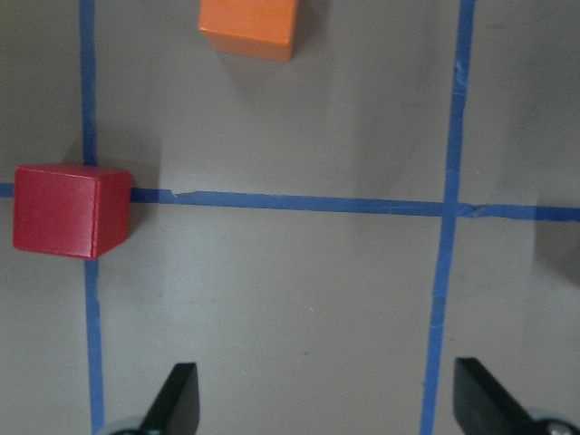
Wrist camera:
<question>how much to move the arm left or right and up or down so it lines up with the red block near (71, 207)
Round it.</question>
<answer>14cm left and 6cm up</answer>
<question>How far is the red block near (71, 207) from me, looking through this camera? Round it.</question>
<answer>24cm</answer>
